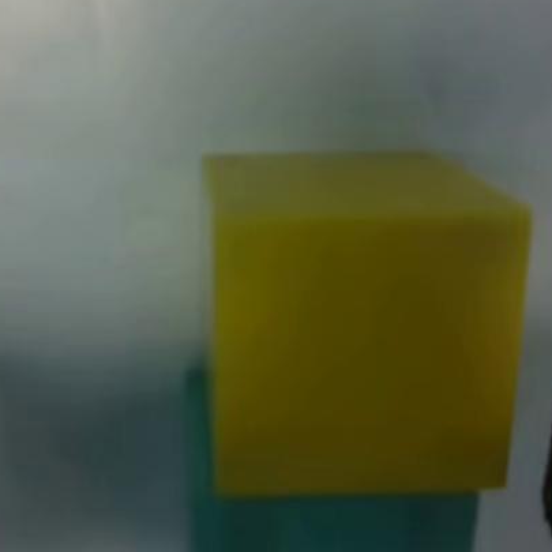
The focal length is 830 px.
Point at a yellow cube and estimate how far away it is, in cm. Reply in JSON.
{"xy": [359, 320], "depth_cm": 10.4}
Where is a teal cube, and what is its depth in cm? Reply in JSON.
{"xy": [338, 521], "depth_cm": 11.5}
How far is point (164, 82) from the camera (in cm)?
12.9
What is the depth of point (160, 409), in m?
0.144
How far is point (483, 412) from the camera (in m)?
0.108
